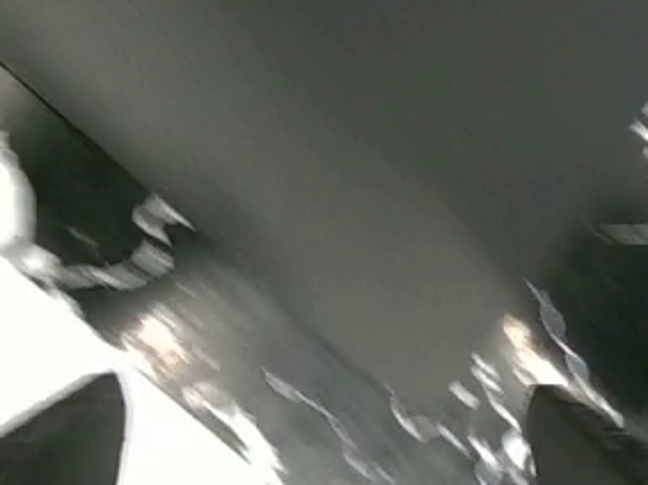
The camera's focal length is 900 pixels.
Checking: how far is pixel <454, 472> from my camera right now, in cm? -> Approximately 24.5 cm.
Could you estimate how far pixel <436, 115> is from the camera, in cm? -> 22.0 cm.
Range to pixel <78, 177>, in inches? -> 7.1 in.
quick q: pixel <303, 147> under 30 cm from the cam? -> Yes
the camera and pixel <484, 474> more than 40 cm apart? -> No
